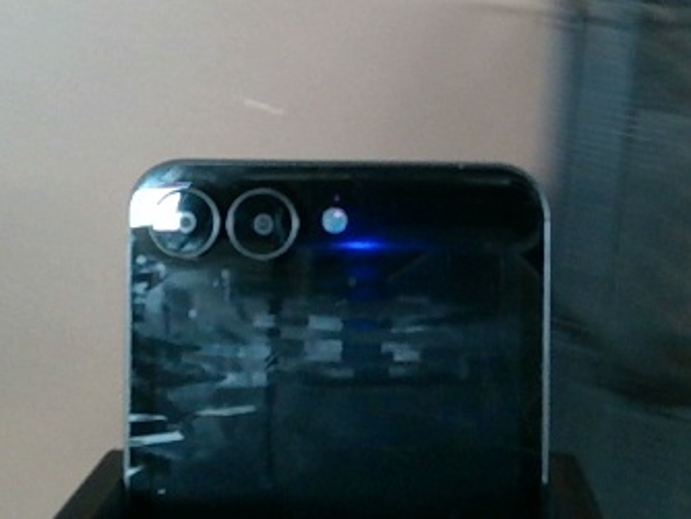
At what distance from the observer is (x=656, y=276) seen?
38.1cm

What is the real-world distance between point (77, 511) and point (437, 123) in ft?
0.852

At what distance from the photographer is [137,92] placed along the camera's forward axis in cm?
34.7

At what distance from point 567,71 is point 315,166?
0.252m

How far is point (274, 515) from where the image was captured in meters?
0.147

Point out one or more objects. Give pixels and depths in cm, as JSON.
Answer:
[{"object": "small black flip phone", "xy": [334, 395], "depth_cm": 14.5}]

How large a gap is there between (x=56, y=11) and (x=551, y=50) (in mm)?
216

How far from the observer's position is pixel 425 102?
0.356 metres

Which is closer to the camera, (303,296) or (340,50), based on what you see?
(303,296)

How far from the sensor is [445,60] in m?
0.352

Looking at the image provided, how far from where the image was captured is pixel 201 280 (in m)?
0.142

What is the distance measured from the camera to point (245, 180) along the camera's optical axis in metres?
0.139

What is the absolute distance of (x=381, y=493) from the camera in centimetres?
14.6

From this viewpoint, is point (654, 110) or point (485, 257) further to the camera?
point (654, 110)

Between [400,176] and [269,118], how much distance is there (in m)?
0.223

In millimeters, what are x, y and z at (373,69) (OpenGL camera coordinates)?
(13, 85, -351)

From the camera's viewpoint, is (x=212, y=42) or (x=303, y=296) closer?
(x=303, y=296)

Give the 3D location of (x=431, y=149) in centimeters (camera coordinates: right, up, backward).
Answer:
(3.9, 5.0, -36.1)
